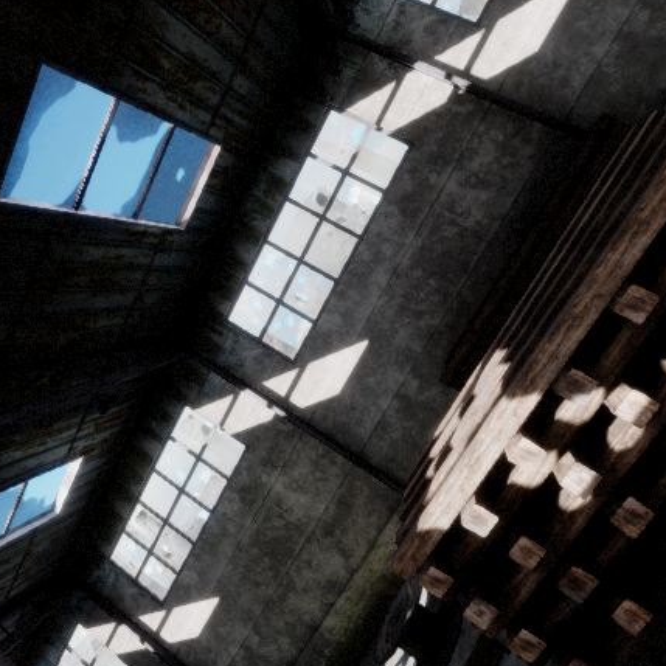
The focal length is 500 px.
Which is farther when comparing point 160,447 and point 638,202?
point 160,447

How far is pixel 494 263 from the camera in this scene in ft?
34.5

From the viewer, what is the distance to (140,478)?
1322 cm

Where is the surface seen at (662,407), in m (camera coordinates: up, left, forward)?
(-0.60, -2.71, 4.58)

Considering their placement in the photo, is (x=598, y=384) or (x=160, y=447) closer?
(x=598, y=384)

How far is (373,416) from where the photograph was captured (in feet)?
38.0

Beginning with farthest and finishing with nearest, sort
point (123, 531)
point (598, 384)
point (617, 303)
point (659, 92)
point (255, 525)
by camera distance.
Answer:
point (123, 531), point (255, 525), point (659, 92), point (598, 384), point (617, 303)

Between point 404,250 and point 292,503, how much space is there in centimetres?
661

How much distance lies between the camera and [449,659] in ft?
26.9

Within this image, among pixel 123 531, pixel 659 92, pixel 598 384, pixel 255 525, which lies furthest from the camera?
pixel 123 531

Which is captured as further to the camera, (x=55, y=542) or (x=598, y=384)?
(x=55, y=542)

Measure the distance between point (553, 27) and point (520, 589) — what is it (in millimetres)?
9645

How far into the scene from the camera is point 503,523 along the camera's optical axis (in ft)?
16.7

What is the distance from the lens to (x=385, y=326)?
36.7 feet

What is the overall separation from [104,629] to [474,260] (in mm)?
14395

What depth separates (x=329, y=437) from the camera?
467 inches

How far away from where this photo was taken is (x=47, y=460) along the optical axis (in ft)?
34.2

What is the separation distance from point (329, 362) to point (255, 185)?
14.6 ft

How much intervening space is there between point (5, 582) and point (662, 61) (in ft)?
58.7

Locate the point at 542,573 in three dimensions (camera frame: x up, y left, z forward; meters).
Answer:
(-2.20, -1.89, 5.02)

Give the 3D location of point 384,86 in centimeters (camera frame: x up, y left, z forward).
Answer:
(522, -104, 1035)

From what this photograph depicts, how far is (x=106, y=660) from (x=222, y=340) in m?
38.8

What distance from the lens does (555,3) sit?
31.3ft
